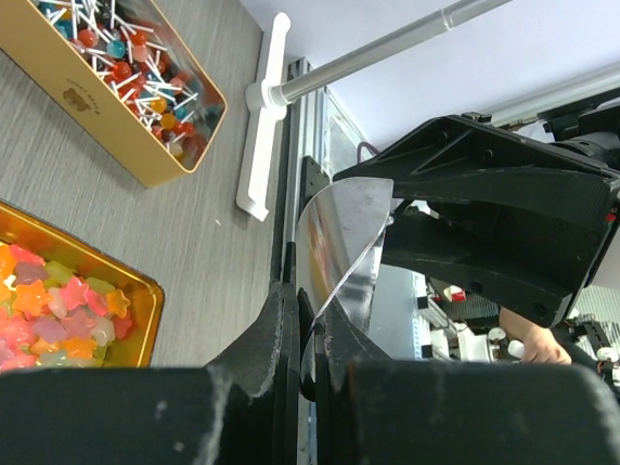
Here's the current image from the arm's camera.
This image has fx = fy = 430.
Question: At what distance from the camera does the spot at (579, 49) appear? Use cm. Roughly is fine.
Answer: 73 cm.

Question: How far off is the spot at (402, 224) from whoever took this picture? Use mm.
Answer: 247 mm.

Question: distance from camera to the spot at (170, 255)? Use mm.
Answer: 387 mm.

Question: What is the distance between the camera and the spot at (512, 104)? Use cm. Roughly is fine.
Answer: 83 cm.

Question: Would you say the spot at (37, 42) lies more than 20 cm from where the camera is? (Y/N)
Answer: Y.

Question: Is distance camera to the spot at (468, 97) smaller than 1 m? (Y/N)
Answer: Y.

